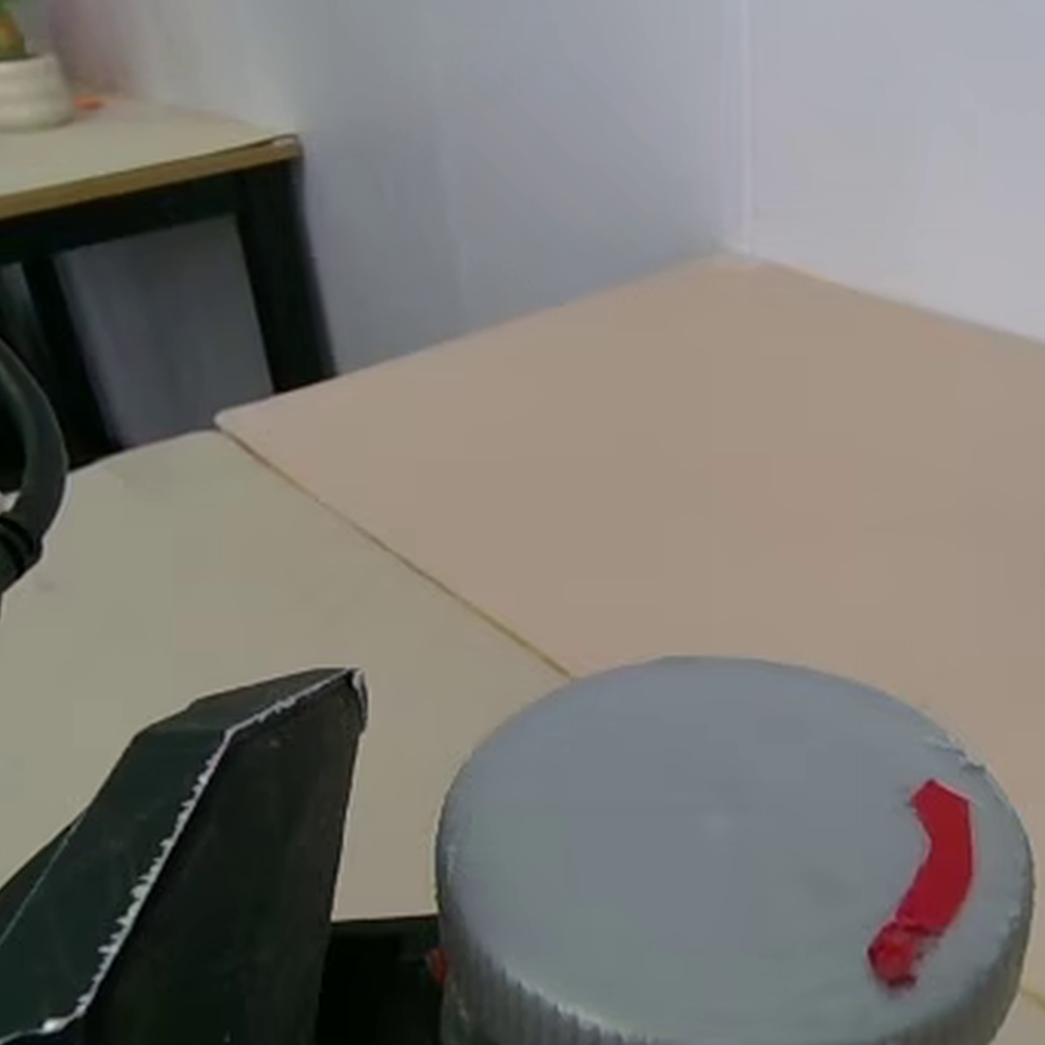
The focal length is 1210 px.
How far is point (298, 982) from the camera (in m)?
0.078
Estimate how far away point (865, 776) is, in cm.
8.6
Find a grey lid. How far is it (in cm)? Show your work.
Position in the image: (678, 847)
Opposite edges: (439, 897), (1031, 897)
Apparent size = 1031 − 439 = 592 px
True size ≈ 4.1 cm
Depth = focal length × true size ÷ apparent size = 1210 × 4.1 ÷ 592 = 8.4 cm
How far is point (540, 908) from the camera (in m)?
0.079
